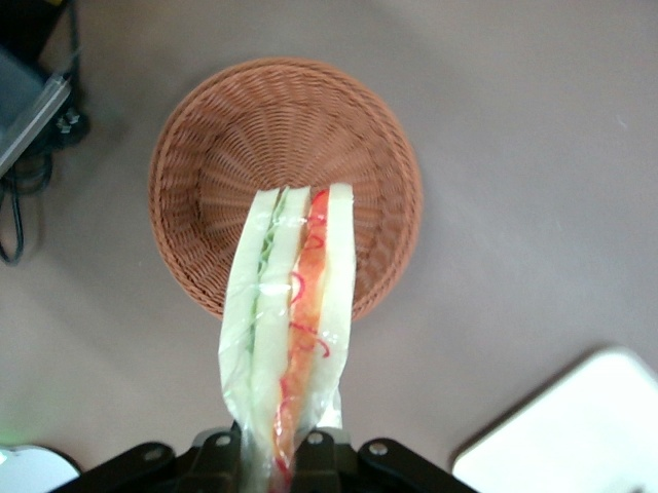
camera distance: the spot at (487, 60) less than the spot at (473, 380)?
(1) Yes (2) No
1
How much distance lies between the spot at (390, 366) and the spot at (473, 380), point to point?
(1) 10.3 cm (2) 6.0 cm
1
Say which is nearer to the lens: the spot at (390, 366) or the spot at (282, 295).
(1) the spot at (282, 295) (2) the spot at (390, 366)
1
